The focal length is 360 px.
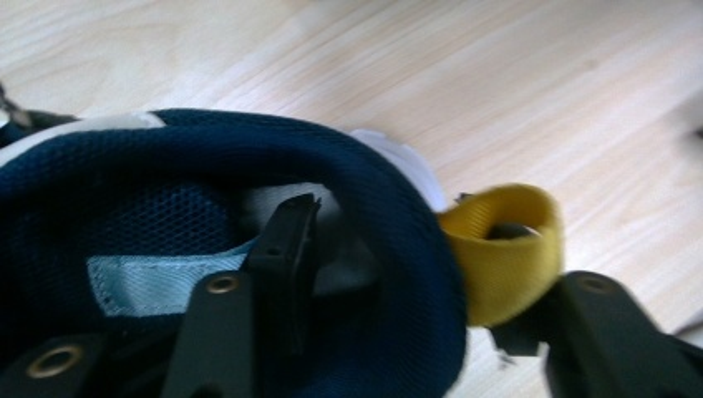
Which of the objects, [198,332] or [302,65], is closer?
[198,332]

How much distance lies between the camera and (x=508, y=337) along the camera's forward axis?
0.08 metres

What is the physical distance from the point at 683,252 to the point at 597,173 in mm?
72

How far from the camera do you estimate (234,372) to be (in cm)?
5.1

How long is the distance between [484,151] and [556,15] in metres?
0.08

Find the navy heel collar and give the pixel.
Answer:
(398, 274)

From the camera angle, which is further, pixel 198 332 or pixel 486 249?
pixel 486 249

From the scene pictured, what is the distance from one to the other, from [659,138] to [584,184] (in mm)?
53

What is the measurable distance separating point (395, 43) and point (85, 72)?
128mm

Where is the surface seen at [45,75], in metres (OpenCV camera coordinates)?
(-0.118, -0.048, 0.138)

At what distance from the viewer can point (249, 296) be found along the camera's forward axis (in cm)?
6.6

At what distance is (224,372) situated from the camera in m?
0.05

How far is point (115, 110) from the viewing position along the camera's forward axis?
5.62 inches

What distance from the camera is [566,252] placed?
0.605 ft

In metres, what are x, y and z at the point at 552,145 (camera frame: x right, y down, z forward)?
(0.101, -0.027, 0.181)

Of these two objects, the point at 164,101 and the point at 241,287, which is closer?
the point at 241,287

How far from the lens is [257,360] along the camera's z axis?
53mm

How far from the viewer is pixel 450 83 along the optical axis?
16.9cm
